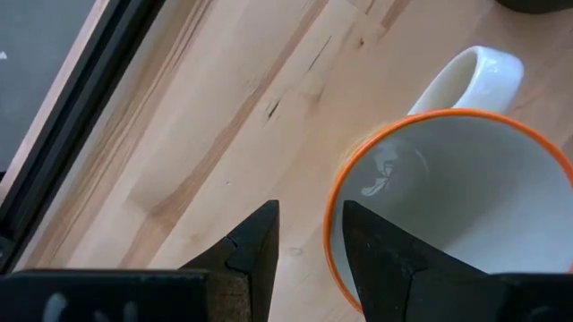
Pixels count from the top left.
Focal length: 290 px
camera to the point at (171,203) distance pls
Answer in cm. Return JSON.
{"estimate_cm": 22.1}
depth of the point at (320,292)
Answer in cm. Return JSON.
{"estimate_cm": 21.7}
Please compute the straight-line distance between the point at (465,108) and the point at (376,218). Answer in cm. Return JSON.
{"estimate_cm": 5.7}
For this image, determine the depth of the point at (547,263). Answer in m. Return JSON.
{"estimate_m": 0.100}
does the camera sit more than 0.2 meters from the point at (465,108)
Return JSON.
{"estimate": false}
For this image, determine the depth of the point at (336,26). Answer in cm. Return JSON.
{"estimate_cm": 19.0}
